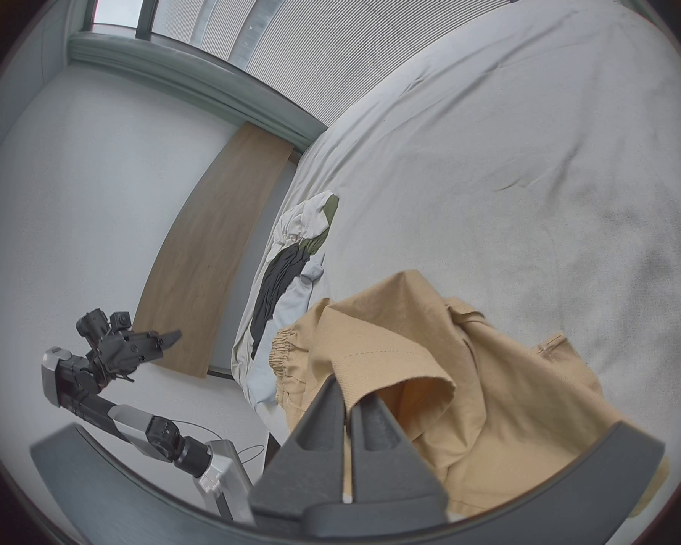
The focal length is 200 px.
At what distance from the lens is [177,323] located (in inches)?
28.56

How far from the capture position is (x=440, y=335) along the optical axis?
0.145 meters

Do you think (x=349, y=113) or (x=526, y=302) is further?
(x=349, y=113)

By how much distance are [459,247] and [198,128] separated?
5.151ft

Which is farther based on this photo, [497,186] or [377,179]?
[377,179]

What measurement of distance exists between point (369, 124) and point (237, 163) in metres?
0.850

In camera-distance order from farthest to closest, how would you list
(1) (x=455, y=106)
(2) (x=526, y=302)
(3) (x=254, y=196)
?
(3) (x=254, y=196)
(1) (x=455, y=106)
(2) (x=526, y=302)

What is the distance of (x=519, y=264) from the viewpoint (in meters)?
0.148

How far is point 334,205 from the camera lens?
0.512m

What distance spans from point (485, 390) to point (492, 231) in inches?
6.28

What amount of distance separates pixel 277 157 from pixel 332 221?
1000 millimetres

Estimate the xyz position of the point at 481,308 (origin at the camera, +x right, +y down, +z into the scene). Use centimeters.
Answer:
(13.9, 3.7, 16.8)

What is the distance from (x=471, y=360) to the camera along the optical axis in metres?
0.131

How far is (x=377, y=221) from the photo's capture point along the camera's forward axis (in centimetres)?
35.0

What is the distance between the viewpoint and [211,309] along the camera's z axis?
0.826 meters

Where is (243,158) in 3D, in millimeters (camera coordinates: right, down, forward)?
(-592, -689, 1033)

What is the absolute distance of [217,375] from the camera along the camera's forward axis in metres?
0.782

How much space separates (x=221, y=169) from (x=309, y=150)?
21.96 inches

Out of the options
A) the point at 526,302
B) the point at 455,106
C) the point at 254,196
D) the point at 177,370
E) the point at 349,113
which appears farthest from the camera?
the point at 254,196

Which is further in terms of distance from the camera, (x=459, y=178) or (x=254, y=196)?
(x=254, y=196)

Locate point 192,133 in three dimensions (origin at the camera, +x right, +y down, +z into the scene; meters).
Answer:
(-0.944, -0.876, 0.909)

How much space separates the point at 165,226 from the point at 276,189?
69.0 cm

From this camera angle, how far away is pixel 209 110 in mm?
966
